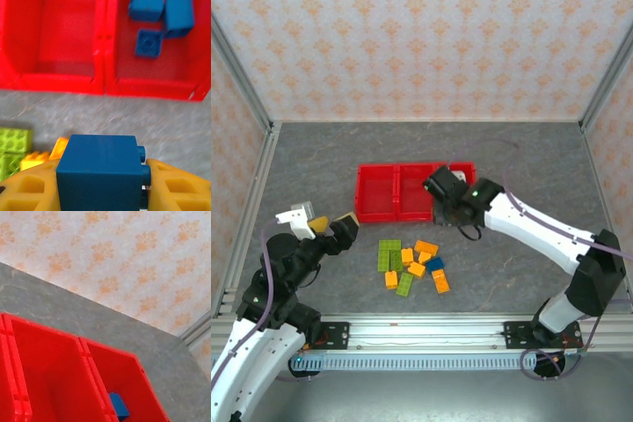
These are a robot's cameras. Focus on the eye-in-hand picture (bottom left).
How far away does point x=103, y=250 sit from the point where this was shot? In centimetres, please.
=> Approximately 75.7 cm.
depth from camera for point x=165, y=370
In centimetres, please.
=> Close to 79.3 cm.
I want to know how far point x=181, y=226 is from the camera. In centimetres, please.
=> That's 79.2 cm.
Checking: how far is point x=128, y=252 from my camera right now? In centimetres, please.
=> That's 78.6 cm.
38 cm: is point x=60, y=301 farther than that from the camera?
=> Yes
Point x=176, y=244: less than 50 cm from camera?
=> No
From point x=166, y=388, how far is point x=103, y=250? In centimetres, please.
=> 31.5 cm or so.
